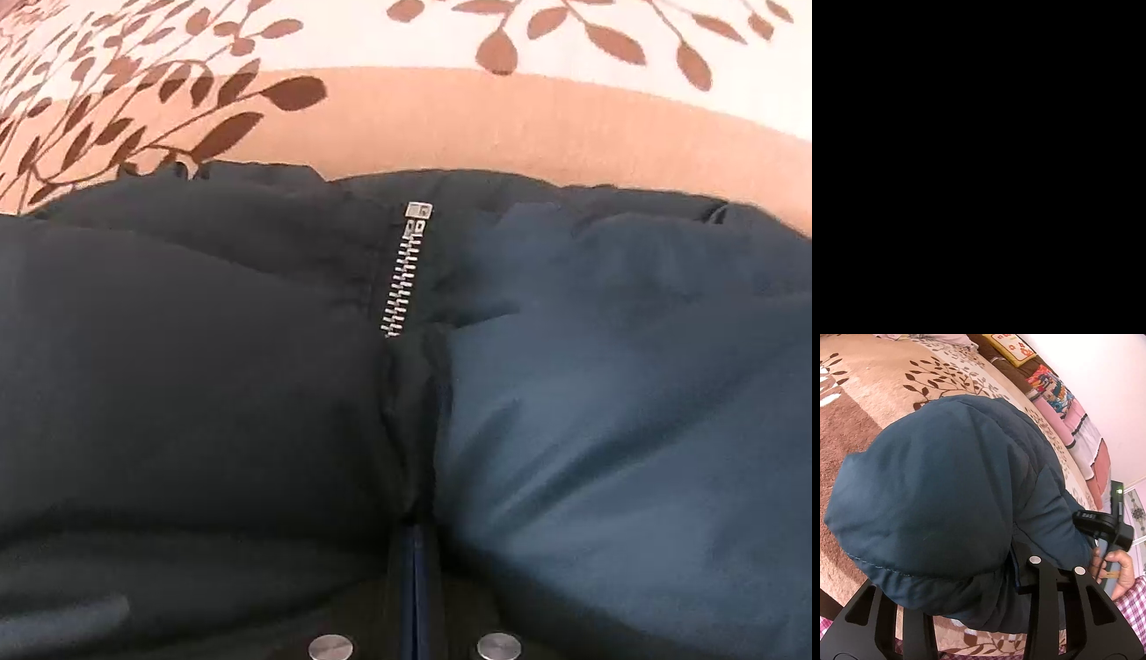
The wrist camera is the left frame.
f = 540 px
Looking at the surface at (520, 87) and the zipper @ (407, 267), what sits nearer the lens is the zipper @ (407, 267).
Looking at the surface at (662, 134) and the surface at (279, 216), what sits nearer the lens is the surface at (279, 216).
Looking at the surface at (724, 15) and the surface at (499, 563), what sits nearer the lens is the surface at (499, 563).
Relative to the camera, the surface at (121, 645) sits at a depth of 86 mm.
From the viewpoint of this photo, the surface at (415, 512) is 114 mm away.
Taking depth into account, the zipper @ (407, 267) and the surface at (279, 216) are 43 mm apart.
